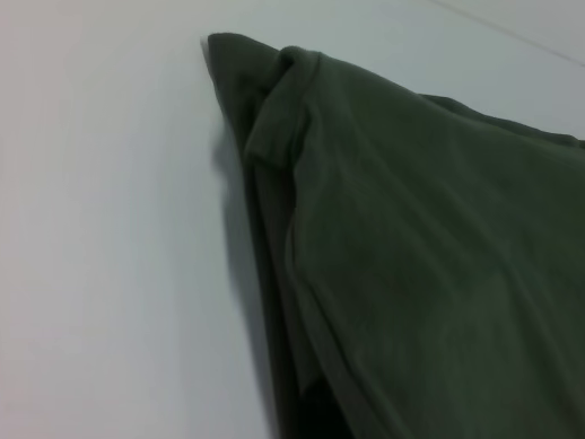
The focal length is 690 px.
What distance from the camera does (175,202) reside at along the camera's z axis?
0.788ft

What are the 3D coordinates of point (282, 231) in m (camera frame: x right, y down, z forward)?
(-0.003, 0.005, 0.249)

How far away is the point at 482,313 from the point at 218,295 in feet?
0.366

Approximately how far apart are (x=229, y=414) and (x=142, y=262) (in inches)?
2.18

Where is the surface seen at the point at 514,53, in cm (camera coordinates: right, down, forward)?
(14.2, -10.6, 44.6)

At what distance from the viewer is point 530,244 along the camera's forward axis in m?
0.329

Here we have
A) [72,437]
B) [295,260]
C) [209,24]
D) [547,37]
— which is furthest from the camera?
[547,37]

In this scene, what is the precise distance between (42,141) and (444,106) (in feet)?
0.696

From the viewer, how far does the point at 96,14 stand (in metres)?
0.269

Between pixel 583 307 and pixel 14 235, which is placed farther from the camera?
pixel 583 307

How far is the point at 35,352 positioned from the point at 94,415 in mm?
23

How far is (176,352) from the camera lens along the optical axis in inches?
8.26

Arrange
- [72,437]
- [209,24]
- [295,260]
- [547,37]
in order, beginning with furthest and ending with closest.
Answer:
1. [547,37]
2. [209,24]
3. [295,260]
4. [72,437]

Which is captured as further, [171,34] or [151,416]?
[171,34]

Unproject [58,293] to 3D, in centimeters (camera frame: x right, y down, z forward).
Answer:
(-6.8, 2.2, 20.0)

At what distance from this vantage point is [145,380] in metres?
0.200

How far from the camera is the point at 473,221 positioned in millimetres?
294

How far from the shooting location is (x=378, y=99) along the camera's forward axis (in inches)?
11.75

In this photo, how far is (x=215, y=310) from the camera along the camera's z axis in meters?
0.225

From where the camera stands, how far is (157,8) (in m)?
0.289

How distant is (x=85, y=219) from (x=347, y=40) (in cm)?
18.7

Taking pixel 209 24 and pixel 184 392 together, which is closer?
pixel 184 392

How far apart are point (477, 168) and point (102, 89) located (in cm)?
17.9
